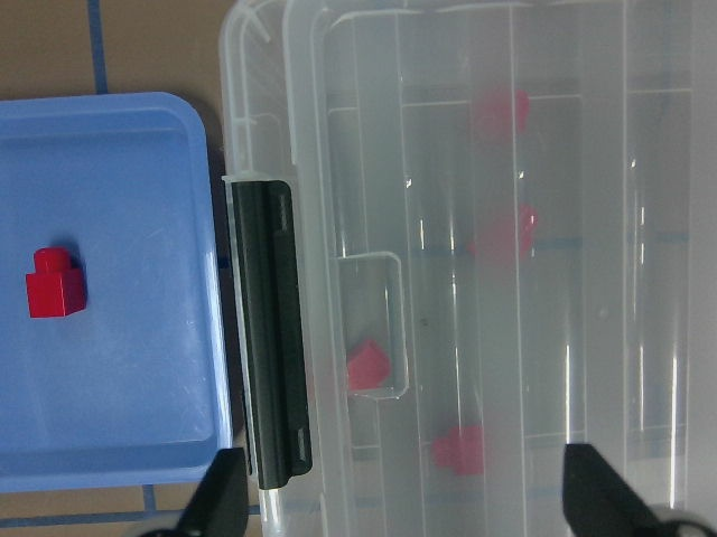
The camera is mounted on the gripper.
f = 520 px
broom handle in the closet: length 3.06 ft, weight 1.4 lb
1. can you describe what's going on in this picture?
a blue tray with a small red block in it sits on the left, next to a big see-through container with a dark latch on its side. a few blurry red things show through the container, and two dark gripper fingers poke in at the bottom edge. the surface underneath is brownish with blue lines.
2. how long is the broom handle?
the broom handle is 3.06 ft long.
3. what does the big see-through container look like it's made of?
it looks like clear, slightly cloudy plastic.
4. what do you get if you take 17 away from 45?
28
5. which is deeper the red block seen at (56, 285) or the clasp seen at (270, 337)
The red block.
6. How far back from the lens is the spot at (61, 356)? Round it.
44 centimetres.
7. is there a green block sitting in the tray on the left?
no, there isn't
